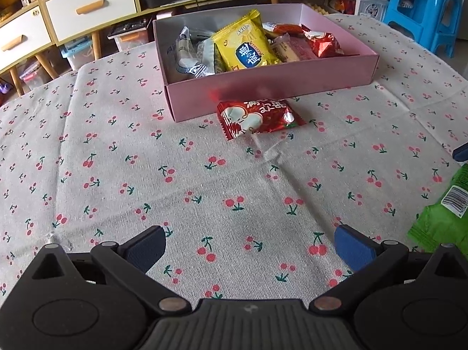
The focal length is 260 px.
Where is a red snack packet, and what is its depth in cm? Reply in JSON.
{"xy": [259, 116], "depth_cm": 22.6}
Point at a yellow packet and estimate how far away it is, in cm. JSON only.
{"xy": [246, 45], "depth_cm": 25.7}
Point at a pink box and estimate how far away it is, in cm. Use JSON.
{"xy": [272, 92], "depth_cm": 26.1}
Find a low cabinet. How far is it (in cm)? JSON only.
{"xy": [89, 7], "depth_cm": 73.6}
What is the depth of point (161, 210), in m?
0.19
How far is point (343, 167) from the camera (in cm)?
21.9
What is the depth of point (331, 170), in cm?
21.7
